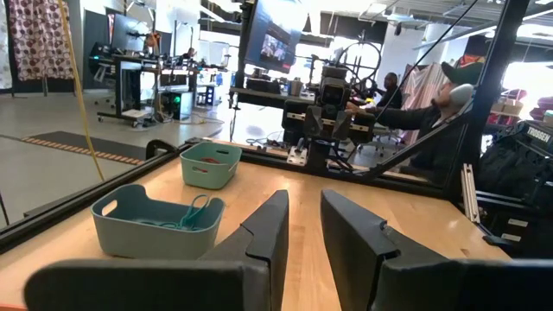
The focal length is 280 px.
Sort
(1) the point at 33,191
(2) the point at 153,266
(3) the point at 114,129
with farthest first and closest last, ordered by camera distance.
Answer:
(3) the point at 114,129 > (1) the point at 33,191 > (2) the point at 153,266

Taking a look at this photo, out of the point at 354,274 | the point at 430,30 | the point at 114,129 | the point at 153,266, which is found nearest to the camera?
the point at 153,266

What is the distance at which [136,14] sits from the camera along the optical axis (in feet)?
13.731

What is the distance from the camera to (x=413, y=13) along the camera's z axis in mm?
4384

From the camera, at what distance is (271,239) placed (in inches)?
2.64

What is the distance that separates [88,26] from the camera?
162.00 inches

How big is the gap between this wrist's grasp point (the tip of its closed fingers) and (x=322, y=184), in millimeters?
598

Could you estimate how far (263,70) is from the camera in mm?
1562

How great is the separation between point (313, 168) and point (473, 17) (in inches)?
193.12

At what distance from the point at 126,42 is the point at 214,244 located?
470.9cm

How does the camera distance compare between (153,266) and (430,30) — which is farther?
(430,30)

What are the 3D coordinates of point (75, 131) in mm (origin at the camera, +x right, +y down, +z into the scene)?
(-2509, -334, 3425)

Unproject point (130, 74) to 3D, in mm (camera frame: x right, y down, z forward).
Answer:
(-2222, -1264, 4180)

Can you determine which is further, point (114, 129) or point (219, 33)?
point (219, 33)

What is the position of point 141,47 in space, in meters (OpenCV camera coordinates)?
(-2.136, -1.723, 4.319)

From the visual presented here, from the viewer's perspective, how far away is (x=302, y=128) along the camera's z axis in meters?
0.632

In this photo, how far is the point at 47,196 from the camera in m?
1.997

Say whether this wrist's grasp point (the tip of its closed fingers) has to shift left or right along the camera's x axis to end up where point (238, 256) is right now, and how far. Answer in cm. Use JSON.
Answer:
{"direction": "left", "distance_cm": 1.9}

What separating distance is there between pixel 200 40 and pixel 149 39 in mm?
863

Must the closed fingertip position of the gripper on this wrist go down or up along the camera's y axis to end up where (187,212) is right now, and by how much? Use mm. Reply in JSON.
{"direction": "down", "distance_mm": 60}

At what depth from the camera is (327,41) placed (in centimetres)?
448.8

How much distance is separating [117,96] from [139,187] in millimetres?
4313

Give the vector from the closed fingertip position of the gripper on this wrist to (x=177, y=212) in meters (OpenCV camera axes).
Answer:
(-0.161, 0.060, 0.306)

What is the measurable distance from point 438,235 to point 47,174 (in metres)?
2.845

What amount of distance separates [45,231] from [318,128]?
1.470 ft

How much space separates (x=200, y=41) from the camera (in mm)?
4777

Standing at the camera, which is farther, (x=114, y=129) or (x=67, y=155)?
(x=114, y=129)
